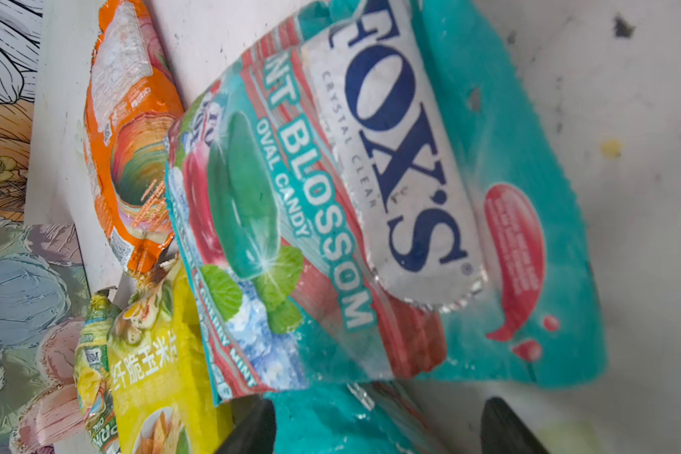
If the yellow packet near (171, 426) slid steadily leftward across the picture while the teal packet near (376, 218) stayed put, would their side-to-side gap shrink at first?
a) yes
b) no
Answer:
b)
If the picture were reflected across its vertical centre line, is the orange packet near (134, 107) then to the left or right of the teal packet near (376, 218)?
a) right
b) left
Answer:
a)
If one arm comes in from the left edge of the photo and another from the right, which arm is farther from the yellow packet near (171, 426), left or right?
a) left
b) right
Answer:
b)
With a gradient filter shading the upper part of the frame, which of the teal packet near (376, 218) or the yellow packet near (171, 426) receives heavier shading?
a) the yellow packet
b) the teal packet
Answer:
b)
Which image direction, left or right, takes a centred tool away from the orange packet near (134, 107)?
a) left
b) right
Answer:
b)
